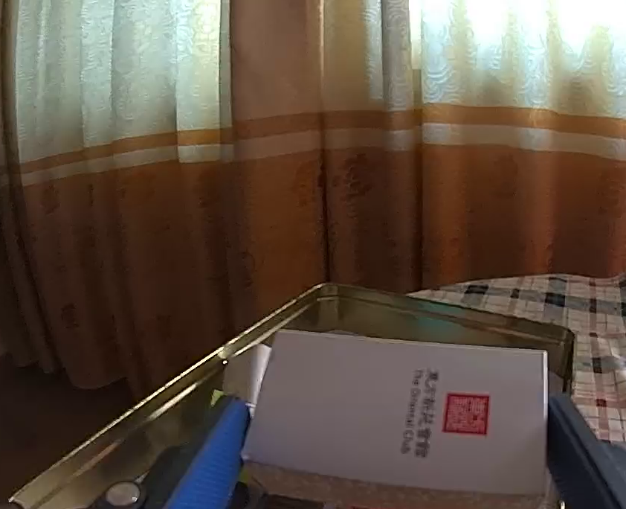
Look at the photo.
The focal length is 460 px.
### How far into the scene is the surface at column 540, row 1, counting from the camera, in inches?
Around 22.1 inches

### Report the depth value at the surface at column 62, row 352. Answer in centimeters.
Around 128.1 centimeters

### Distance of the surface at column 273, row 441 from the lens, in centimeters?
Around 10.7 centimeters

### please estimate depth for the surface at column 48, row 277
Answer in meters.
Around 1.206 meters

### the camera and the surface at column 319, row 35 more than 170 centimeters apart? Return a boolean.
False

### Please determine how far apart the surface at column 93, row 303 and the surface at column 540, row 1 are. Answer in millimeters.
Around 1266 millimeters

